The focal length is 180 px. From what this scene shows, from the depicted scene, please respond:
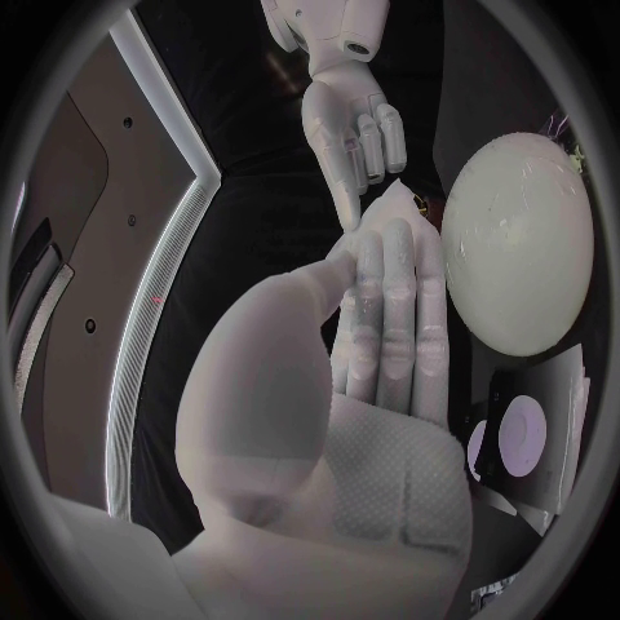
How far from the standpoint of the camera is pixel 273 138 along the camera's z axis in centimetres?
99.5

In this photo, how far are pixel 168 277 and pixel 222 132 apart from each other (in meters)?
1.003

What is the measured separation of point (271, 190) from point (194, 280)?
0.725 metres

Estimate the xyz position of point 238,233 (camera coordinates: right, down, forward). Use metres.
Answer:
(-0.476, -0.402, 1.032)

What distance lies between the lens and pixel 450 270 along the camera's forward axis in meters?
0.130

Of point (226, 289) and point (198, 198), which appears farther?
point (198, 198)

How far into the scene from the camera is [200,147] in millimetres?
1043

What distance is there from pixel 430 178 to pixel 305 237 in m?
0.745

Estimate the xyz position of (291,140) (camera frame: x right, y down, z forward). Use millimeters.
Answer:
(-142, -939, 983)

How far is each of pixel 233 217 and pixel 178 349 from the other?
80.2cm

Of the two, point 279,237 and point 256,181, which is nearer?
point 279,237

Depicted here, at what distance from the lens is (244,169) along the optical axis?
122.8 centimetres

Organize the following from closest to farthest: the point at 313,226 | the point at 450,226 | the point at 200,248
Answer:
the point at 450,226
the point at 313,226
the point at 200,248

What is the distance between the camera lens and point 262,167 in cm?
115.2

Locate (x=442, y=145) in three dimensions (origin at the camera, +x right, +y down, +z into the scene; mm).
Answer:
(383, -389, 338)

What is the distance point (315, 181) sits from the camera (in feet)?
3.165

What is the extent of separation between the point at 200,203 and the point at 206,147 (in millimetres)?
399

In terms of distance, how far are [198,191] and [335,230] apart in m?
1.234

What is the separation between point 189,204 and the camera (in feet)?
3.713

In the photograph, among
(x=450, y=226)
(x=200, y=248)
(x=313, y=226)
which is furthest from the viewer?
(x=200, y=248)

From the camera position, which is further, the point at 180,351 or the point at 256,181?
the point at 256,181

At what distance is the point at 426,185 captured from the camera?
2.348 ft

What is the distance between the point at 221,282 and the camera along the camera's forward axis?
37.38 inches
